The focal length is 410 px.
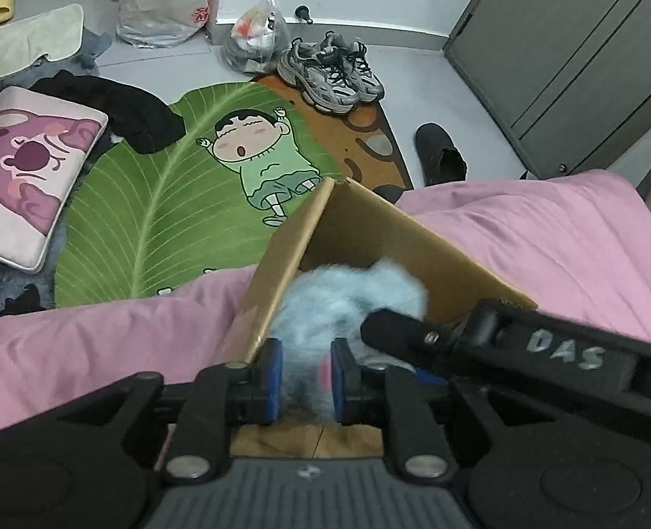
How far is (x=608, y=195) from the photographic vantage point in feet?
1.517

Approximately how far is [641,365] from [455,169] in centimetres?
100.6

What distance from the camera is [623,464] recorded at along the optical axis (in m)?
0.051

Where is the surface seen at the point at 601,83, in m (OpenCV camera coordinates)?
(0.813, -0.516, 0.894)

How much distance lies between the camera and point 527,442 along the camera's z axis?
0.063 meters

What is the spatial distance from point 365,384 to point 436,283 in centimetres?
14.1

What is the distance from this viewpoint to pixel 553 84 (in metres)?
1.047

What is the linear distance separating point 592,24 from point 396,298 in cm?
123.3

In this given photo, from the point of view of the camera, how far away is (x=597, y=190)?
45.9 cm

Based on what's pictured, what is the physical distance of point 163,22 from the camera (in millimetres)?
873

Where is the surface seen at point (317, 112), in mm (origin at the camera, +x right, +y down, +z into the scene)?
(-19, -392, 1001)

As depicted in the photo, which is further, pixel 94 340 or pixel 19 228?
pixel 19 228

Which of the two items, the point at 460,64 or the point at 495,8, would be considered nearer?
the point at 495,8

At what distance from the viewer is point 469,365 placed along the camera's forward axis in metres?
0.103

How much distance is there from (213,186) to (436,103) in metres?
0.805

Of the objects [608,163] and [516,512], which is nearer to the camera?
[516,512]

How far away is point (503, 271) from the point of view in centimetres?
33.3

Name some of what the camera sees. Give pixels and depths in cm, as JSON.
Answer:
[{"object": "pink sheet", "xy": [557, 237], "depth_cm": 38.0}]
